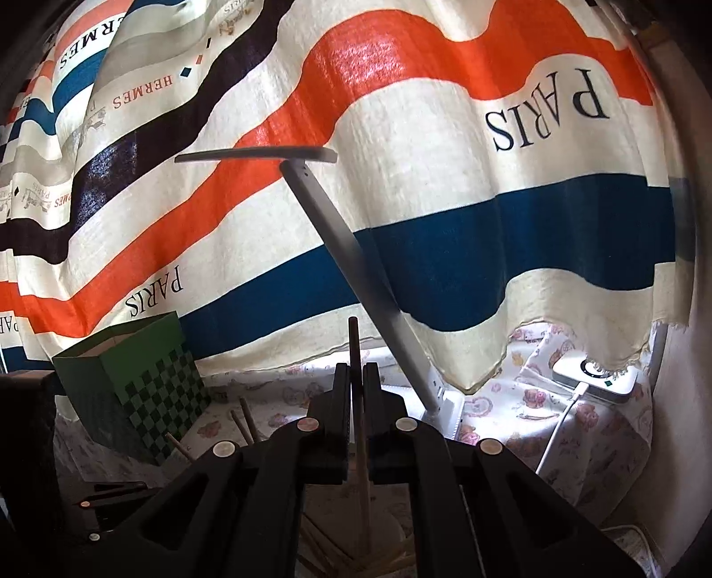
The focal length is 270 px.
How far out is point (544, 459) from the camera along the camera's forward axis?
0.494ft

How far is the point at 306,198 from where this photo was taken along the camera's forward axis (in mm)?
182

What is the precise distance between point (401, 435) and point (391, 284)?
0.423 feet

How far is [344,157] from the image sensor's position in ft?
0.562

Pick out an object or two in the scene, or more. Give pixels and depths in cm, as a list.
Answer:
- hanging striped cloth [401,186]: 13.5 cm

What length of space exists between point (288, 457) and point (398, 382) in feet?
0.737

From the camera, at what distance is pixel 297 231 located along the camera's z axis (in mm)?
248

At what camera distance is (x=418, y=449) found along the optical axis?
0.064 meters

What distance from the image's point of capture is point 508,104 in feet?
0.475

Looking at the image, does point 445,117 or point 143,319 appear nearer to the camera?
point 445,117

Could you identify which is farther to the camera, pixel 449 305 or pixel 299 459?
pixel 449 305

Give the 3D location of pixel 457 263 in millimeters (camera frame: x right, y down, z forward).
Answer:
(54, -19, 138)

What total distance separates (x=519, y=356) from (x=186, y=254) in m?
0.418

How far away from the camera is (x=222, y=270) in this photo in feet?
0.928

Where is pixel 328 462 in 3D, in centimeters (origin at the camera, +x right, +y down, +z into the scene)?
(-0.7, 4.4, 6.4)

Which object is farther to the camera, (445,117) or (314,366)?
(314,366)

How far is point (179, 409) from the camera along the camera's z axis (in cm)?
24.8

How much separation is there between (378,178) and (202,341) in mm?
298
